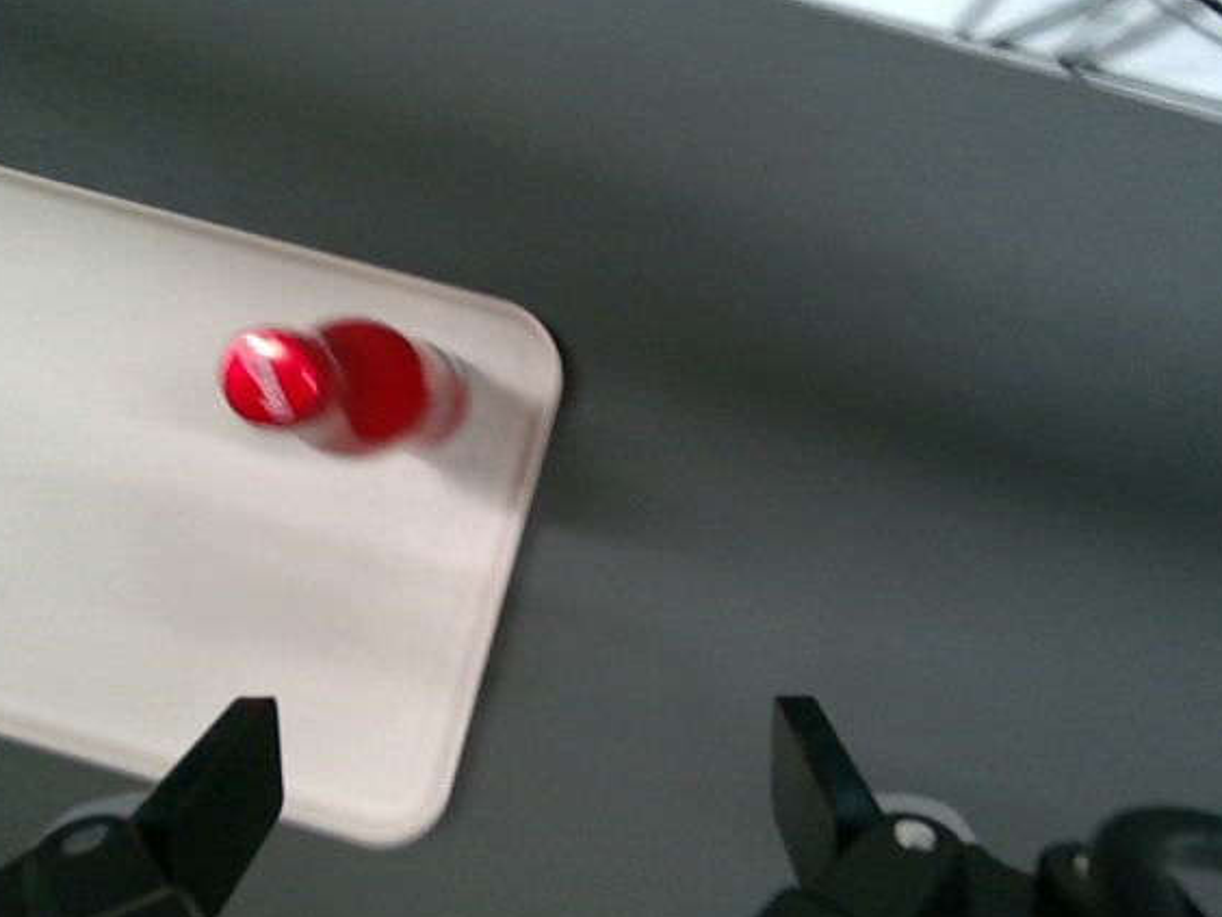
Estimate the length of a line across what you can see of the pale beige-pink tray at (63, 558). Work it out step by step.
True size ≈ 27.3 cm
Edge pixels: (83, 757), (224, 228)
Size in pixels = √((224 − 83)² + (757 − 228)²) = 547 px
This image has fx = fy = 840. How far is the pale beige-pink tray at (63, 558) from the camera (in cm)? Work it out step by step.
Distance = focal length × true size ÷ size in pixels = 840 × 27.3 ÷ 547 = 41.9 cm
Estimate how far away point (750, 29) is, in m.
0.41
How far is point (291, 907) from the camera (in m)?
0.41
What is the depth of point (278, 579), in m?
0.41
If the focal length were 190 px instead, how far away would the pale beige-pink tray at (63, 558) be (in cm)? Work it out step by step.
Distance = focal length × true size ÷ size in pixels = 190 × 27.3 ÷ 547 = 9.5 cm
